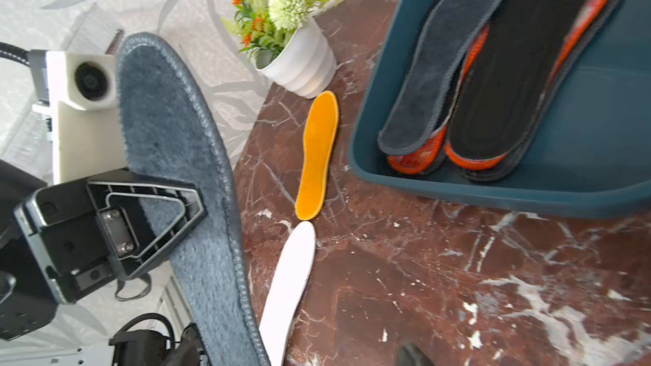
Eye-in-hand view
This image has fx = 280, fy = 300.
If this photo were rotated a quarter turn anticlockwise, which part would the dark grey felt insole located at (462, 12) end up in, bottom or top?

top

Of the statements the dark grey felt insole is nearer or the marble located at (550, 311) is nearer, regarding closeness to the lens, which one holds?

the marble is nearer

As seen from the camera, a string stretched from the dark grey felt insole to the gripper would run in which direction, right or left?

left

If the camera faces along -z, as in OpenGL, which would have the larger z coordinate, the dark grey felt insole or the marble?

the marble

